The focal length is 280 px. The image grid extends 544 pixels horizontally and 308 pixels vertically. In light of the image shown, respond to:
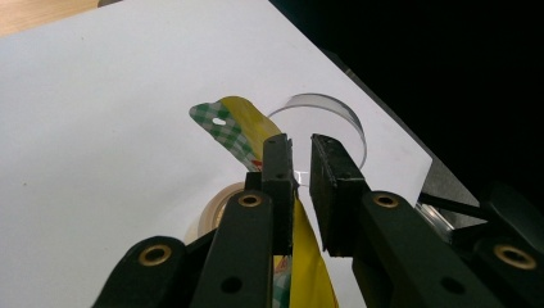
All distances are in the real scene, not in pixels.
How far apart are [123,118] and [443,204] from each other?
1453mm

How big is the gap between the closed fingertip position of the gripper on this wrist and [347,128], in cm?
7.9

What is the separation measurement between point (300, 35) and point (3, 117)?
1.388 feet

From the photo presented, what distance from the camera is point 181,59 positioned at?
36.7 centimetres

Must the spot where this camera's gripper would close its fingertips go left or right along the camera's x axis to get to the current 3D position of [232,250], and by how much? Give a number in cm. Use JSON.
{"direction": "left", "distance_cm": 1.8}

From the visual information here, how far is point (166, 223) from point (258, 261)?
0.249 metres

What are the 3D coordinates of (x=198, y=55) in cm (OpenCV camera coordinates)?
(-10.2, -13.5, 38.2)

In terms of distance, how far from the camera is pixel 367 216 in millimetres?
71

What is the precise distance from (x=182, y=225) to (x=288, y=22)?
0.392 m

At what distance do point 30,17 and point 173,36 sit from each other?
157 mm

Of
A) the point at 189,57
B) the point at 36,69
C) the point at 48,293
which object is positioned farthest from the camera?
the point at 189,57

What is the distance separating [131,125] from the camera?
0.995 ft

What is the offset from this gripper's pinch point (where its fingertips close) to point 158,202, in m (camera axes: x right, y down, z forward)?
(-0.125, 0.047, 0.170)

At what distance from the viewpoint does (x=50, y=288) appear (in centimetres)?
22.1

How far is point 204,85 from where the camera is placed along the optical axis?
1.199 feet

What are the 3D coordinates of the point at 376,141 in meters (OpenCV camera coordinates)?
(0.171, -0.020, 0.457)

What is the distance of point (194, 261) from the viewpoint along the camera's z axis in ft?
0.222

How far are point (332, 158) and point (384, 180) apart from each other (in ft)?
1.211

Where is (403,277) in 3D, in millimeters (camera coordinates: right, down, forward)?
(25, 24, 53)

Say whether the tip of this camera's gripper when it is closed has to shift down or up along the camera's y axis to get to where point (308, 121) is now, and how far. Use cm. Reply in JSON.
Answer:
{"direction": "up", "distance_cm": 2.3}

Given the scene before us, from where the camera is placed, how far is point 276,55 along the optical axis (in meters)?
0.446

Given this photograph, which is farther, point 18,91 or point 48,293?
point 18,91

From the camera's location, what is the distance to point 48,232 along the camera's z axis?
0.235 m

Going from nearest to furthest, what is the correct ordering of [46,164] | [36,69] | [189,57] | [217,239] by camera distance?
[217,239] → [46,164] → [36,69] → [189,57]

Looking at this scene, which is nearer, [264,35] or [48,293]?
[48,293]

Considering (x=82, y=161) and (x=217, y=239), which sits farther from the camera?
(x=82, y=161)

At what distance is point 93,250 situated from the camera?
242mm
